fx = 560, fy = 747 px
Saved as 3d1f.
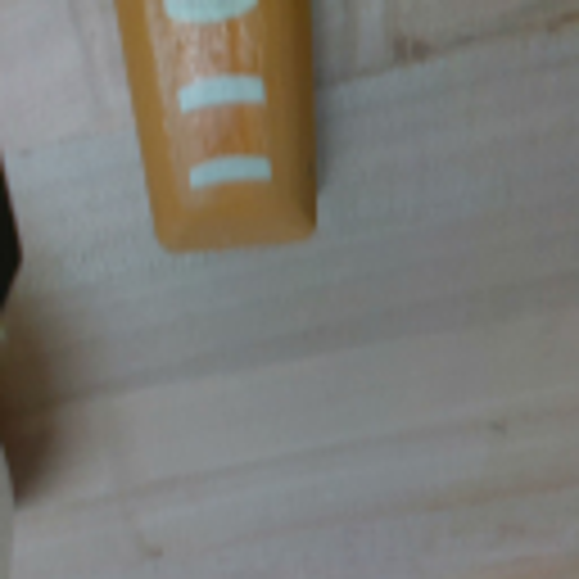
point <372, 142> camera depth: 165 mm
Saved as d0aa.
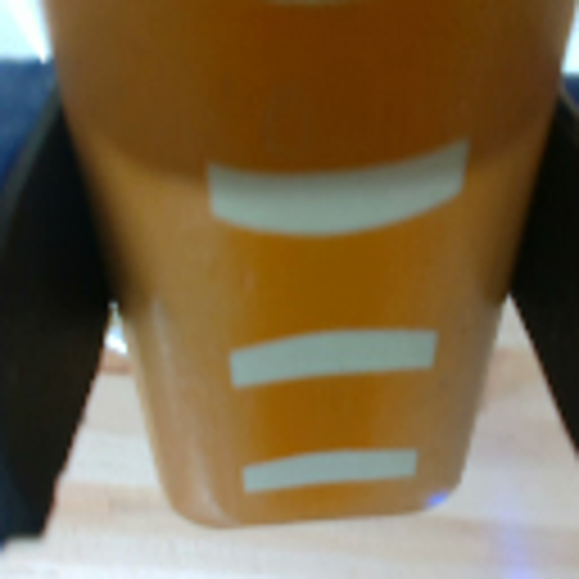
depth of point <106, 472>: 323 mm
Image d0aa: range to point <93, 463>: 320 mm
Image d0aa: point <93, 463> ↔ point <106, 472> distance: 9 mm
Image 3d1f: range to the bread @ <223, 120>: 133 mm
